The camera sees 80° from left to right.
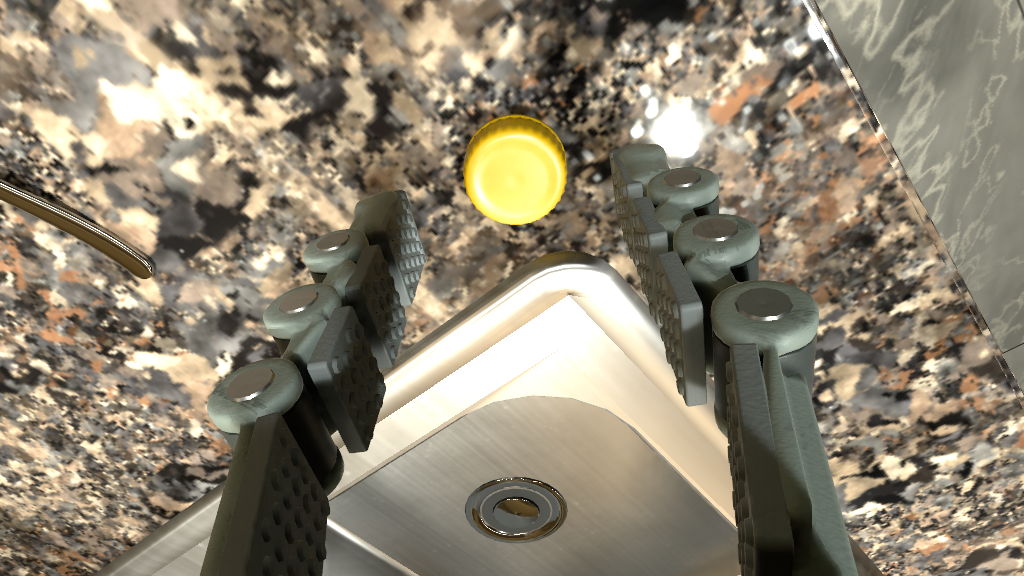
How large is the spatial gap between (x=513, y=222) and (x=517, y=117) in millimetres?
31

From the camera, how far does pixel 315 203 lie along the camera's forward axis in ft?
0.650

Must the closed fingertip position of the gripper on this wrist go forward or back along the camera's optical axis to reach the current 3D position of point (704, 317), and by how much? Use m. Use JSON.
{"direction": "back", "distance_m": 0.043}

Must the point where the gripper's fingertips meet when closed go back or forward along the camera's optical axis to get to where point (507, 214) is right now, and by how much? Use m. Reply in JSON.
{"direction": "forward", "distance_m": 0.036}

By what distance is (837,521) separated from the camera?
0.068 metres

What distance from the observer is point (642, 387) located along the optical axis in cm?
23.6

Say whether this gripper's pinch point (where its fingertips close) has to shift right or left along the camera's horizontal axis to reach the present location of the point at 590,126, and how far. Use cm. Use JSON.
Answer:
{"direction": "right", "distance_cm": 2.3}

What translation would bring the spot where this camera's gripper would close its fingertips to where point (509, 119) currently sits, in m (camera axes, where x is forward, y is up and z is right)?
(0.029, 0.037, -0.001)

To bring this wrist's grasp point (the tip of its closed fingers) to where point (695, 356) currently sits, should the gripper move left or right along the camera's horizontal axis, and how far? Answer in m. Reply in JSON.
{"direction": "right", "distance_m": 0.030}

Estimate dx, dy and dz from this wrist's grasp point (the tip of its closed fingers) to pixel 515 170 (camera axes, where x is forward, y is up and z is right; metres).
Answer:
(0.029, 0.022, 0.001)

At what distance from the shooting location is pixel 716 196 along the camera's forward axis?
0.128m

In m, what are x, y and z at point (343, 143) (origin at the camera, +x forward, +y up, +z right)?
(0.187, 0.044, -0.052)

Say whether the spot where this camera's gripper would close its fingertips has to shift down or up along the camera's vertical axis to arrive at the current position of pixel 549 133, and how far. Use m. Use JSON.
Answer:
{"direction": "up", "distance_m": 0.033}

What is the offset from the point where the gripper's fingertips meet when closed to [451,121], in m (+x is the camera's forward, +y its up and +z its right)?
(0.034, 0.038, -0.018)

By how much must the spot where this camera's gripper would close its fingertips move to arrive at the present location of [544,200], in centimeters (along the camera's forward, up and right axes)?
(3.4, 1.4, 1.0)

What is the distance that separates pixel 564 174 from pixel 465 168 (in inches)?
1.14

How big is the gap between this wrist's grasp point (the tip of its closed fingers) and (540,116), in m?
0.052

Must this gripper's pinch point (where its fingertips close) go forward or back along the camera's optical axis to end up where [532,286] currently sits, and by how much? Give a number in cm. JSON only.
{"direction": "forward", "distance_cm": 6.1}

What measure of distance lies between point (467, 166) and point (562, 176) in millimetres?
28

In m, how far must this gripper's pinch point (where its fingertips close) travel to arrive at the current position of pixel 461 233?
0.057
